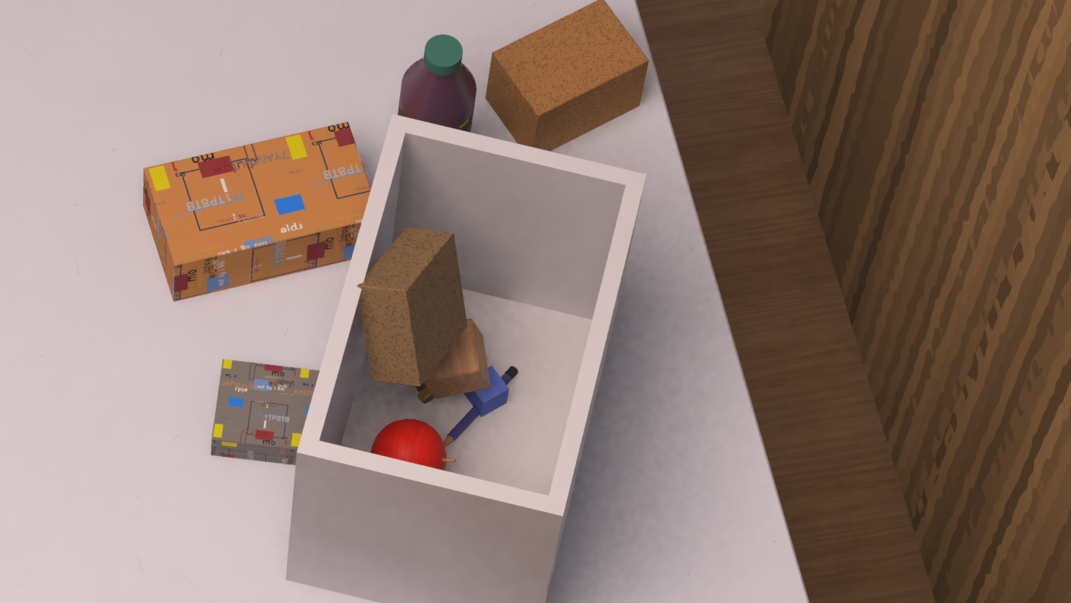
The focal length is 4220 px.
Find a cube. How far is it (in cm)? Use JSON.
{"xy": [461, 366], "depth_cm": 329.6}
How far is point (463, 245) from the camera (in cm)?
334.7
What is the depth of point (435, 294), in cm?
318.6
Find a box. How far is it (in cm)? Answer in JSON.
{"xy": [412, 307], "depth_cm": 315.0}
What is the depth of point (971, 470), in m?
4.05
